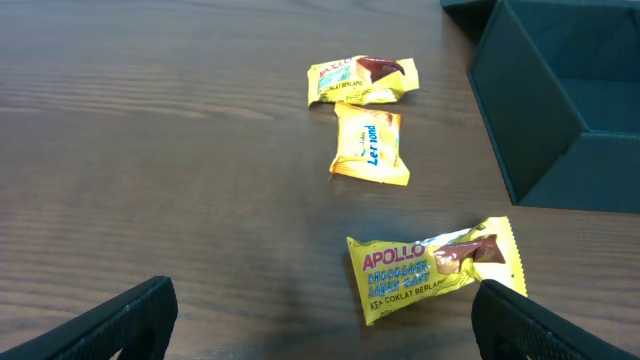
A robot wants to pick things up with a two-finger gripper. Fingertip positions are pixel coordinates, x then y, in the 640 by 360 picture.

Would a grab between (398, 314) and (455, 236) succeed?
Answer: No

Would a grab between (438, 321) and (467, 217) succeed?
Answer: Yes

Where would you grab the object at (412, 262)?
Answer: [[417, 233], [440, 318]]

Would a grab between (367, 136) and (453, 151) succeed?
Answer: No

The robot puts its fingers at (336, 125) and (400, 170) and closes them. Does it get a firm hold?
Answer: No

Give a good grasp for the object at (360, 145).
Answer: [[324, 135], [409, 150]]

